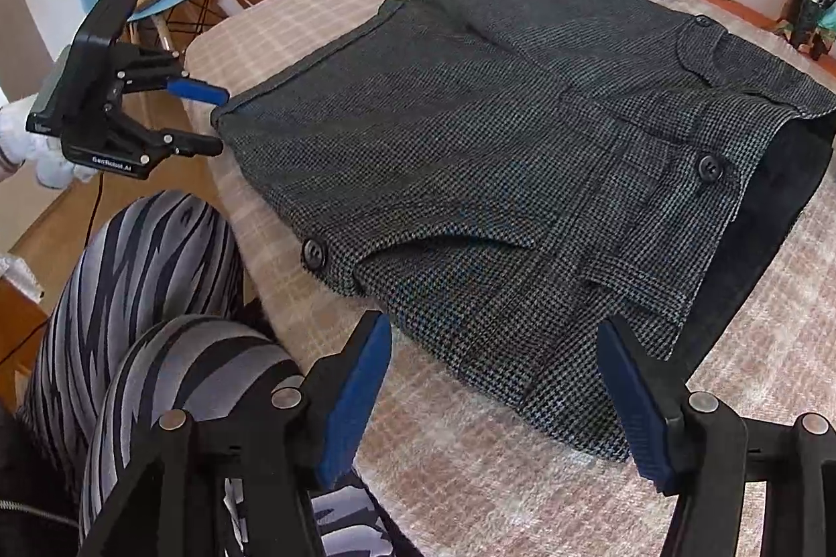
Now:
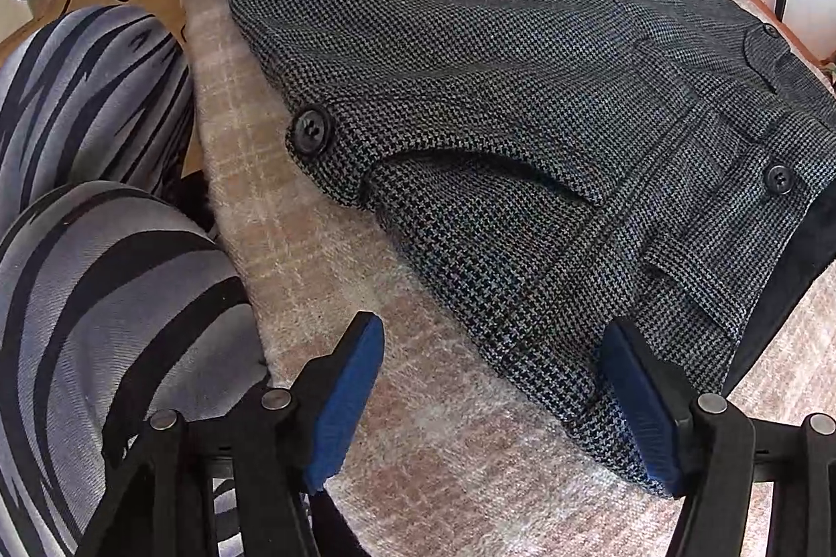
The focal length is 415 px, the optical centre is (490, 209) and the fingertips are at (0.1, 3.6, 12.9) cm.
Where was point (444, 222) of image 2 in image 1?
[404, 292]
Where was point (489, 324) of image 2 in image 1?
[443, 350]
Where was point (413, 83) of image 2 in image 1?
[378, 199]
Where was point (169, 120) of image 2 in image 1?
[224, 265]
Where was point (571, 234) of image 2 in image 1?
[509, 275]
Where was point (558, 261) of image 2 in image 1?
[495, 296]
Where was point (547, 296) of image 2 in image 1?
[482, 322]
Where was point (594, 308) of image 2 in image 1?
[532, 323]
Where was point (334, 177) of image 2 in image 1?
[336, 280]
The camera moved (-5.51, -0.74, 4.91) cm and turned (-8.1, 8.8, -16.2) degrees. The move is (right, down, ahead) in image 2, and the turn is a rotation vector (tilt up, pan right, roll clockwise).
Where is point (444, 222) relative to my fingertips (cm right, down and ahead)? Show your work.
Match in image 1: (404, 292)
Lens distortion: small
Corrected for the turn = (404, 292) rotated by (8.1, -8.8, 16.2) degrees = (325, 198)
Parallax in x = 325 − 444 = -119 px
Pixels from centre = 325 − 490 = -165 px
Depth = (focal length × move right − pixels from centre × move ahead) / parallax = (415 × (-5.51) − (-165) × 4.91) / (-119) = (-2286.65 − (-810.15)) / (-119) = -1476.5 / (-119) = 12.4 cm
Right of the camera = (x − centre x) × depth / focal length = (444 − 490) × 12.4 / 415 = -1.4 cm
Down from the camera = (y − centre y) × depth / focal length = (222 − 209) × 12.4 / 415 = 0.4 cm
Offset = (right, down, depth) − fingertips = (-1.4, 0.4, 12.4) − (0.1, 3.6, 12.9) = (-1.5, -3.2, -0.5) cm
Between the fingers? no
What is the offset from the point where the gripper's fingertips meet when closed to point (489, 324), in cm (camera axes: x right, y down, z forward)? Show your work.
Match in image 1: (443, 350)
Lens distortion: small
Corrected for the turn = (443, 350) rotated by (8.1, -8.8, 16.2) degrees = (350, 264)
Parallax in x = 350 − 489 = -139 px
Pixels from centre = 350 − 490 = -140 px
Depth = (focal length × move right − pixels from centre × move ahead) / parallax = (415 × (-5.51) − (-140) × 4.91) / (-139) = (-2286.65 − (-687.4)) / (-139) = -1599.25 / (-139) = 11.5 cm
Right of the camera = (x − centre x) × depth / focal length = (489 − 490) × 11.5 / 415 = 0.0 cm
Down from the camera = (y − centre y) × depth / focal length = (324 − 209) × 11.5 / 415 = 3.2 cm
Offset = (right, down, depth) − fingertips = (0.0, 3.2, 11.5) − (0.1, 3.6, 12.9) = (-0.1, -0.4, -1.4) cm
Between the fingers? yes
